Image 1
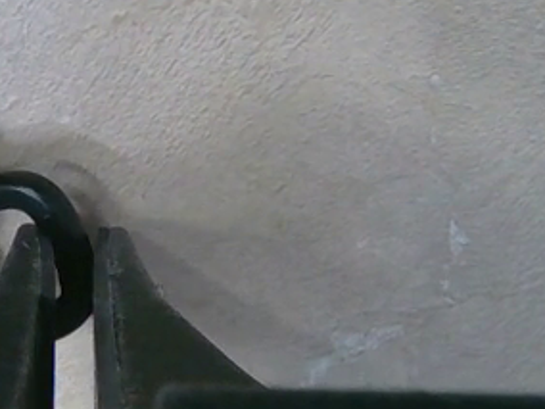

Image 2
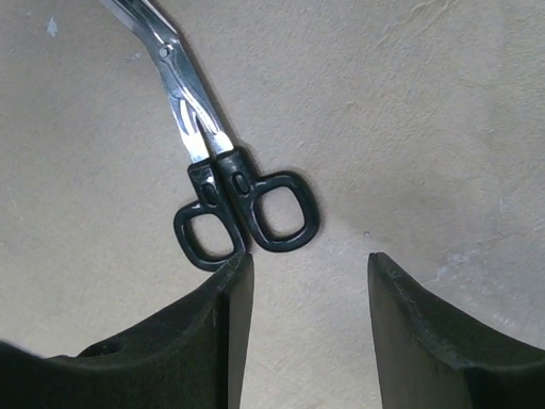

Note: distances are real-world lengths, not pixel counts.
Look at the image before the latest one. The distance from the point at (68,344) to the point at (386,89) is 2.8 inches.
